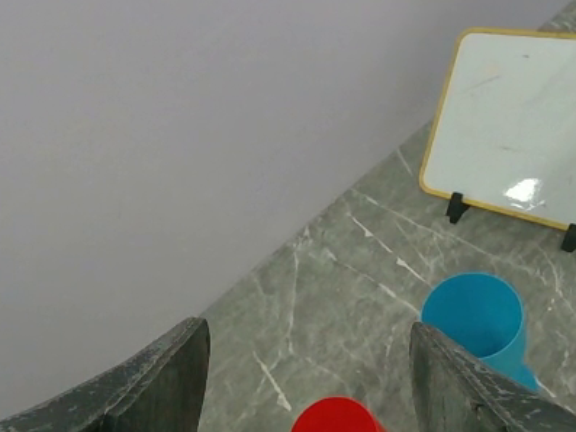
> distance from camera to the surface at x=496, y=147?
The depth is 68.2 cm.
> How far is the surface at x=0, y=229 from where the picture was taken?
Maybe 62.4 cm.
> Estimate the true distance between the surface at x=496, y=147 and the surface at x=438, y=121.
Somewhere around 8.8 cm.
